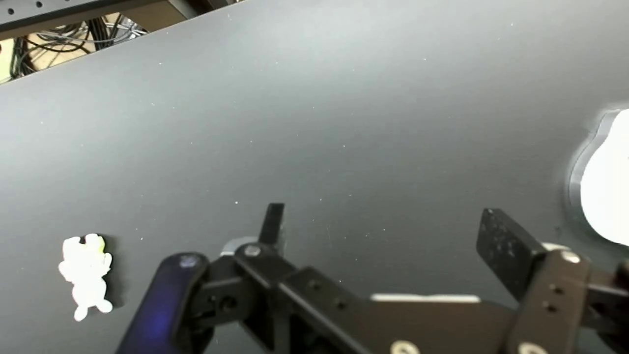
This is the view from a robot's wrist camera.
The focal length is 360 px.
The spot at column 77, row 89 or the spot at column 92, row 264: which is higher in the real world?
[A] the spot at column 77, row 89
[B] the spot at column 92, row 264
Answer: B
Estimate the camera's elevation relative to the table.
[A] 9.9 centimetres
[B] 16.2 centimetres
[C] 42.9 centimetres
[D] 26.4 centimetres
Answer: C
